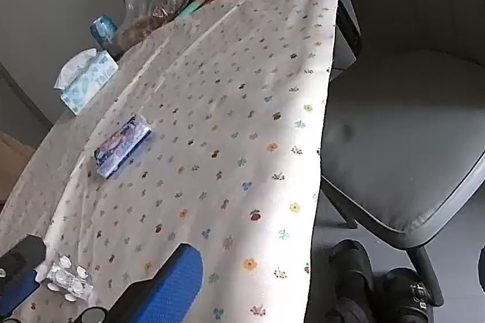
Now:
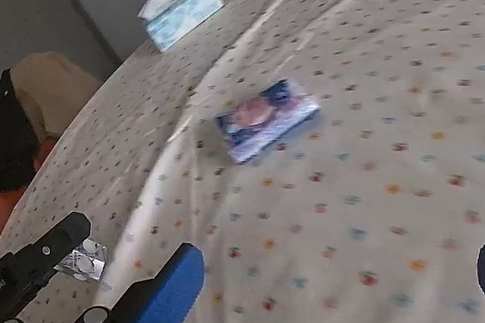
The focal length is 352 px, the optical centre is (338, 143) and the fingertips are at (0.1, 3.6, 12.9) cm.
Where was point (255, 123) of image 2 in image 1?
[111, 148]
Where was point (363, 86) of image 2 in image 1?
[183, 107]
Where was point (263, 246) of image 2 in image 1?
[112, 226]
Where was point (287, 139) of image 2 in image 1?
[133, 156]
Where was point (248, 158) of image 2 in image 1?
[110, 173]
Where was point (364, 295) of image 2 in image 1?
[154, 240]
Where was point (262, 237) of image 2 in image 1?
[113, 220]
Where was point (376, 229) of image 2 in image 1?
[168, 197]
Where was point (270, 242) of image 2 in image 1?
[115, 222]
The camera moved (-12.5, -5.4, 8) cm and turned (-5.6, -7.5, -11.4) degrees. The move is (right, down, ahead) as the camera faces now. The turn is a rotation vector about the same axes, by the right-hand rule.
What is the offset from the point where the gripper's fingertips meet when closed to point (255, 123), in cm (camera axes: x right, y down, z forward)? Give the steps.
Same point in image 1: (111, 148)
Lens distortion: too large to triangulate
Estimated depth ≈ 25.2 cm
Right of the camera ≈ -6.1 cm
Down from the camera ≈ -1.4 cm
Offset = (right, down, depth) − fingertips = (-6.1, -1.4, 25.2) − (0.1, 3.6, 12.9) = (-6.2, -5.0, 12.3) cm
Between the fingers? no
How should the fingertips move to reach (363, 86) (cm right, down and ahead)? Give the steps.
Same point in image 1: (183, 107)
Lens distortion: too large to triangulate
Estimated depth ≈ 27.7 cm
Right of the camera = (x − centre x) × depth ÷ focal length = (363 − 338) × 27.7 ÷ 352 = 2.0 cm
Down from the camera = (y − centre y) × depth ÷ focal length = (86 − 143) × 27.7 ÷ 352 = -4.5 cm
Offset = (right, down, depth) − fingertips = (2.0, -4.5, 27.7) − (0.1, 3.6, 12.9) = (1.9, -8.1, 14.8) cm
Between the fingers? no
